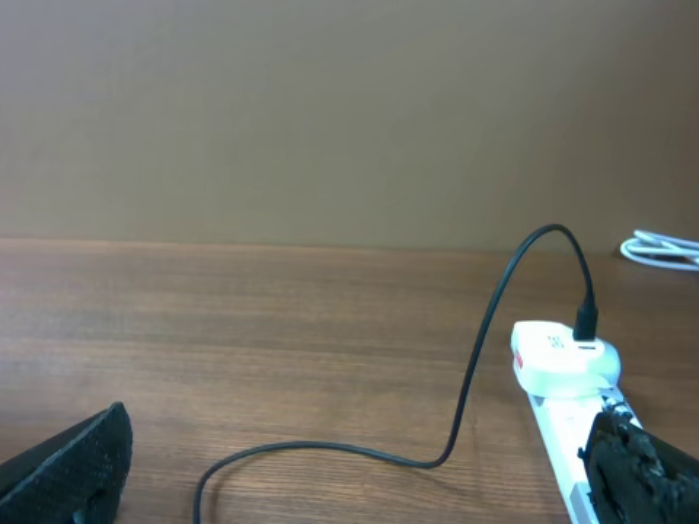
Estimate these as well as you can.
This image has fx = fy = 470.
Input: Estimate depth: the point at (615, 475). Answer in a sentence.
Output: From the viewpoint of this photo, the point at (615, 475) is 8.4 centimetres away.
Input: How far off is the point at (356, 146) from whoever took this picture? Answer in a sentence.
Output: The depth of the point at (356, 146) is 58.5 centimetres.
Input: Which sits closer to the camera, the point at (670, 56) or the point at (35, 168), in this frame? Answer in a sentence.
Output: Comparing how far the point at (670, 56) and the point at (35, 168) are from the camera, the nearer is the point at (670, 56).
